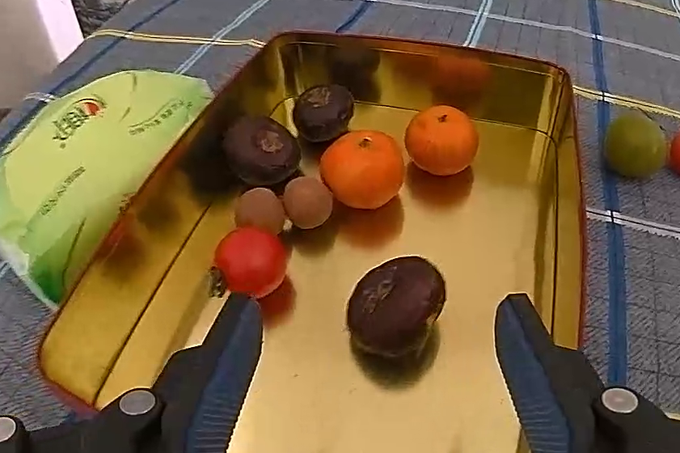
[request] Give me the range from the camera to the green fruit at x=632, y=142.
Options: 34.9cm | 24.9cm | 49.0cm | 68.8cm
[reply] 24.9cm
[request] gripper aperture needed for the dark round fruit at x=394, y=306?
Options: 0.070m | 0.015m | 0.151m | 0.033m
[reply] 0.033m
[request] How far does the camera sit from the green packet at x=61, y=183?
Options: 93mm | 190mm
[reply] 190mm
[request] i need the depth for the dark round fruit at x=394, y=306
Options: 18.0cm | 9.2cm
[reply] 18.0cm
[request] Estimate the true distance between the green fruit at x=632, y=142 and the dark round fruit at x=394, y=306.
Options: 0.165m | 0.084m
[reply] 0.165m
